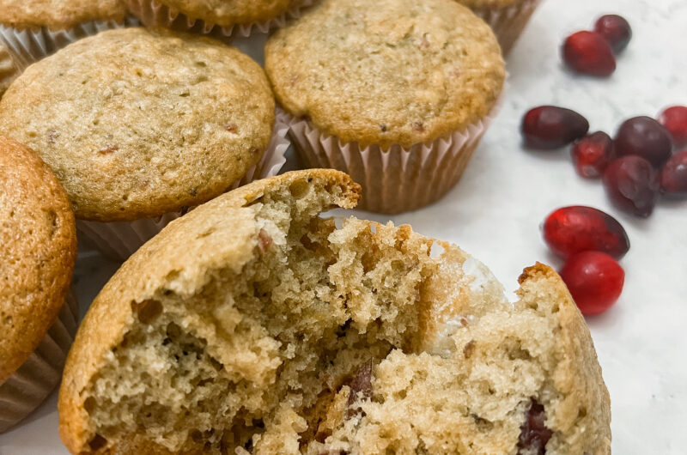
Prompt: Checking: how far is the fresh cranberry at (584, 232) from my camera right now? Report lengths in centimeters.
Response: It's 24.2 cm away.

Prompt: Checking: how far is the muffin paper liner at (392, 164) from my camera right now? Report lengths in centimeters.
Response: It's 24.2 cm away.

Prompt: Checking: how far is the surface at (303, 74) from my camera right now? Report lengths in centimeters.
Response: It's 24.1 cm away.

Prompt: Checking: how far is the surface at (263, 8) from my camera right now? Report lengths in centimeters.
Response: It's 24.1 cm away.

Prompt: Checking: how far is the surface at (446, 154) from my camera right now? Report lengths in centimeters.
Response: It's 24.3 cm away.

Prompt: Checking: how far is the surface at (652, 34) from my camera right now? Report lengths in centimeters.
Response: It's 30.3 cm away.

